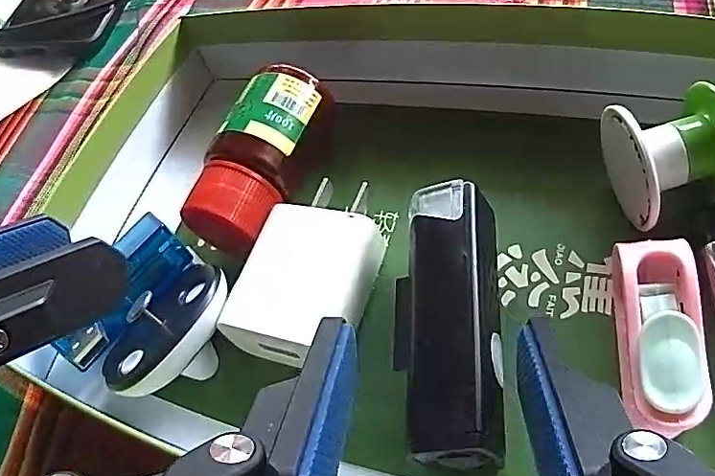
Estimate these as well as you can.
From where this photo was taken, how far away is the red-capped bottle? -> The camera's distance to the red-capped bottle comes out to 16.7 cm.
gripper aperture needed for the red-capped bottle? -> The red-capped bottle measures 2.9 cm across.
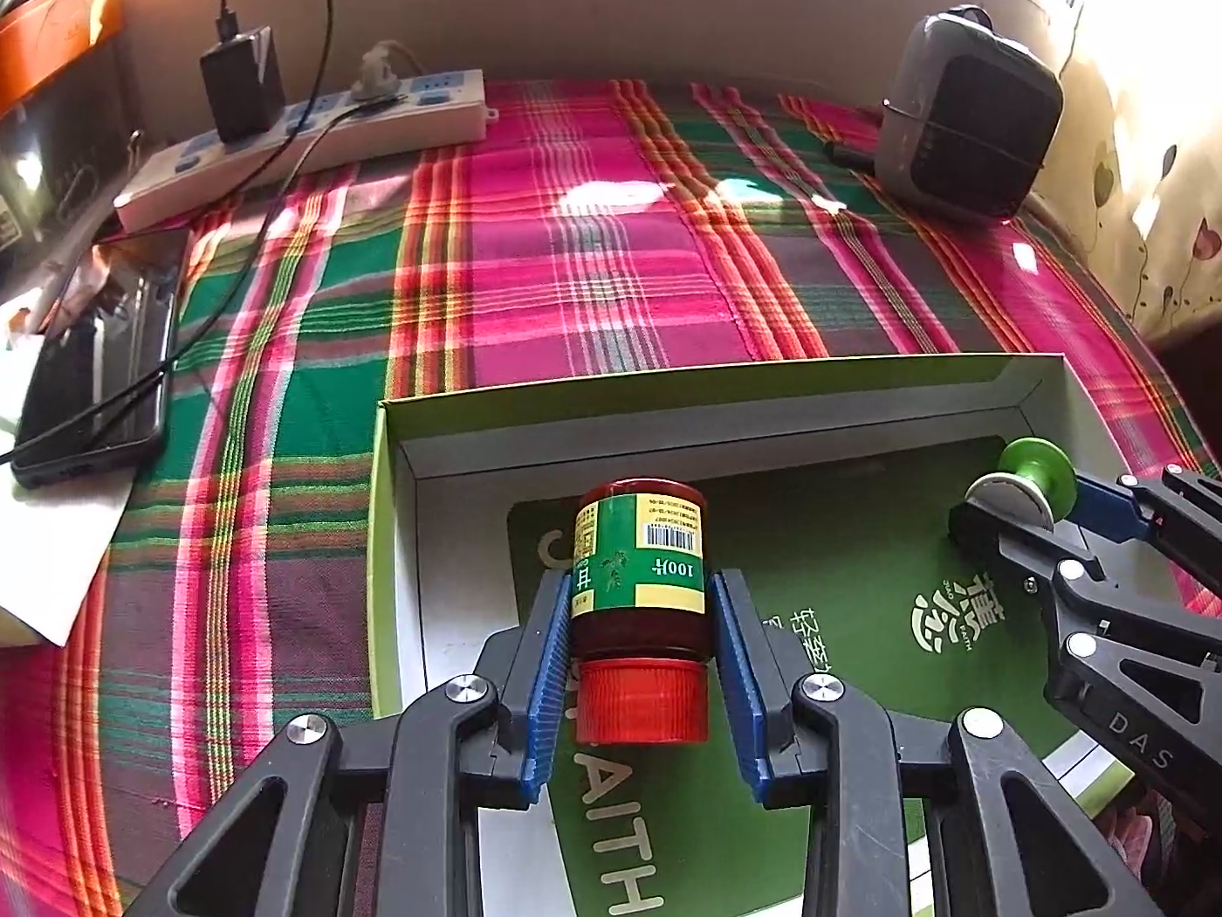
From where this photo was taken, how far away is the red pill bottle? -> The camera's distance to the red pill bottle comes out to 10.0 cm.
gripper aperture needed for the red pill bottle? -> The red pill bottle measures 2.7 cm across.
